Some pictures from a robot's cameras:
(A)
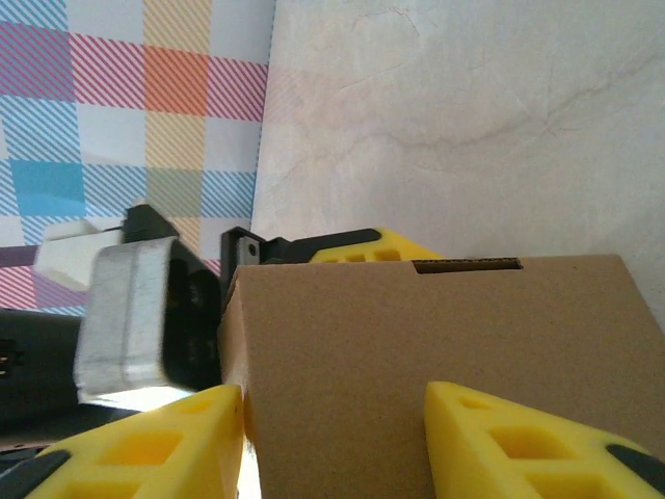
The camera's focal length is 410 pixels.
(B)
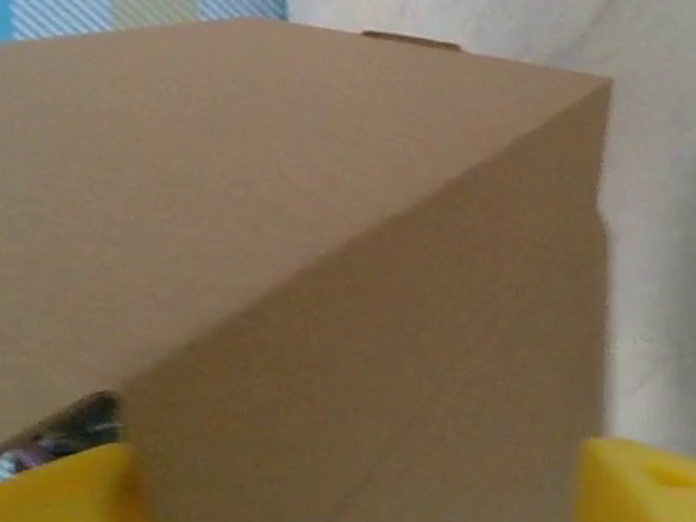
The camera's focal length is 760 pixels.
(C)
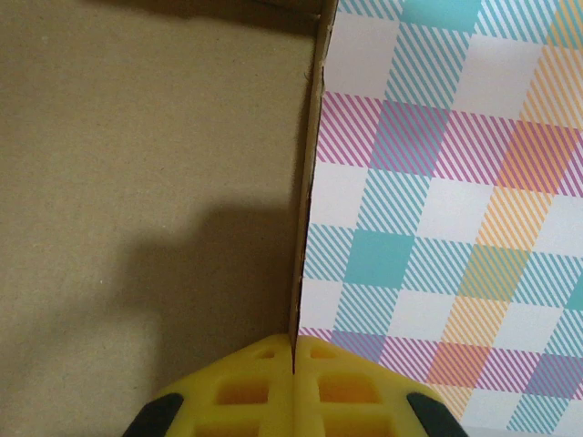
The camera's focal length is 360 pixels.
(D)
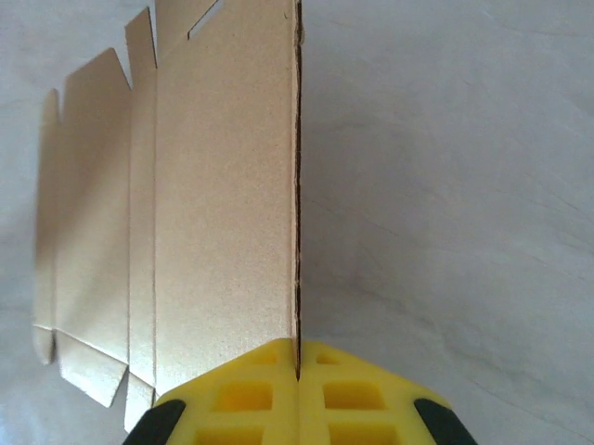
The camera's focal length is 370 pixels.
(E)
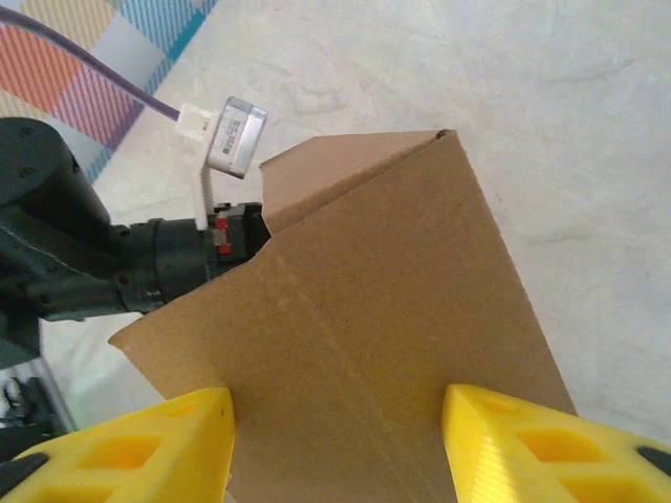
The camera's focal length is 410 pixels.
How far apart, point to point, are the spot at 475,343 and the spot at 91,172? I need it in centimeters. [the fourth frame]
30.6
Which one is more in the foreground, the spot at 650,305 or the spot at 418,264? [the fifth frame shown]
spot at 418,264
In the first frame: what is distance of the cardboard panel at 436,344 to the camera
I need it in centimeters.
10.6
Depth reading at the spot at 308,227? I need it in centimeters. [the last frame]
7.9
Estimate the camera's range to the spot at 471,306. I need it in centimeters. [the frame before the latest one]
20.6
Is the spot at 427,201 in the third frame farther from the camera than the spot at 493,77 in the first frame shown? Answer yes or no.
yes
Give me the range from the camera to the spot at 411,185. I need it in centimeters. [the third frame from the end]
48.7
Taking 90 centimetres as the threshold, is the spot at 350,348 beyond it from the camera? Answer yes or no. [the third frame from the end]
no
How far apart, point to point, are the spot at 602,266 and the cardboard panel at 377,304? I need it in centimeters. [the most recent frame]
25.8
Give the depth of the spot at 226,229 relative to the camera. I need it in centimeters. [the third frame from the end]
13.0
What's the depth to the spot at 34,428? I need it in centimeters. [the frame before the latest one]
33.1
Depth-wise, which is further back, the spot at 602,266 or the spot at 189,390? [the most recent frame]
spot at 602,266
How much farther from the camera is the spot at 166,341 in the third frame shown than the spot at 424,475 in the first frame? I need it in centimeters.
4.2
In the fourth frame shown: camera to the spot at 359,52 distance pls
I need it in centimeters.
26.0
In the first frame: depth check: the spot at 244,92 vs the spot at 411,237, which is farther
spot at 244,92
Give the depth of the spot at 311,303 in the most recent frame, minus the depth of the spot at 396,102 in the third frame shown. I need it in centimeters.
-36.5
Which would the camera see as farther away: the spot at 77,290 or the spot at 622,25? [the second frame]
spot at 622,25
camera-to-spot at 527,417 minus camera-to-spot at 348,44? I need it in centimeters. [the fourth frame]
-7.8
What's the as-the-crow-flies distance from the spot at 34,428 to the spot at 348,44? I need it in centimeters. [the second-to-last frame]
42.7
